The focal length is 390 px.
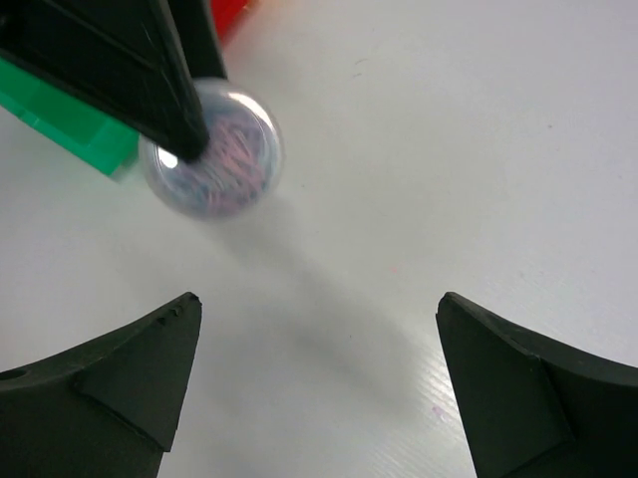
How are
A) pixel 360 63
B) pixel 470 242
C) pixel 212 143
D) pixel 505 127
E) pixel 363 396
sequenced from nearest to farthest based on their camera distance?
pixel 212 143 → pixel 363 396 → pixel 470 242 → pixel 505 127 → pixel 360 63

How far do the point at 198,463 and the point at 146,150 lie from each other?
248 mm

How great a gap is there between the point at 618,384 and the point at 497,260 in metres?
0.261

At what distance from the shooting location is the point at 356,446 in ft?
0.928

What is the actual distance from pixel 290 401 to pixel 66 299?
0.222 m

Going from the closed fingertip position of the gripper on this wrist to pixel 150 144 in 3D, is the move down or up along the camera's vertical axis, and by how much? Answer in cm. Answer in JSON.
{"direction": "up", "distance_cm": 6.2}

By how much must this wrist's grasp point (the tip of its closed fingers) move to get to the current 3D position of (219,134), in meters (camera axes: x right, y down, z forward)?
(-0.040, -0.066, 0.009)

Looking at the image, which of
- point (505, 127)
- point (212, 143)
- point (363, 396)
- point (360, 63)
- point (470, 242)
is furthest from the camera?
point (360, 63)

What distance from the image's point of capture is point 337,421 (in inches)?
11.38

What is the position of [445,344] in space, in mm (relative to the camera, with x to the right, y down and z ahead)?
(44, 37, 140)

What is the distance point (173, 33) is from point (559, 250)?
0.299m

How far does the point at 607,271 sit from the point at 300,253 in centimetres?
23.7

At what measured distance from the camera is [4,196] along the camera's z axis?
387 mm

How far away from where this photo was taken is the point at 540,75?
0.344m

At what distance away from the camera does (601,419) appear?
0.062m

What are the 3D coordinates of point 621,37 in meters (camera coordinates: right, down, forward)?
(0.263, -0.181, 0.343)

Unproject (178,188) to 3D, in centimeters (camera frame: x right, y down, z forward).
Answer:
(-5.9, -2.2, 15.9)

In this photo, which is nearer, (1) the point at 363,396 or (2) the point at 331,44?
(1) the point at 363,396

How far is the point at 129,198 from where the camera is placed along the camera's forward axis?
0.366 meters

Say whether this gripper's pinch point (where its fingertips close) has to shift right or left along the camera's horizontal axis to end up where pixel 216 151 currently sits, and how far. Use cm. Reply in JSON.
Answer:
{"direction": "left", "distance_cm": 4.1}

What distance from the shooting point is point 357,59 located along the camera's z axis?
1.229 feet

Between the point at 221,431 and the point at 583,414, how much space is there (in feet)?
0.940

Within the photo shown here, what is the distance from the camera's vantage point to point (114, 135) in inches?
13.72

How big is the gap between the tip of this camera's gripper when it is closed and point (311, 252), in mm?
180

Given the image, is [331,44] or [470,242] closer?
[470,242]

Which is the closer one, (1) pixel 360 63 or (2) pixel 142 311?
(2) pixel 142 311

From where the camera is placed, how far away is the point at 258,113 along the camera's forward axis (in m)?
0.165
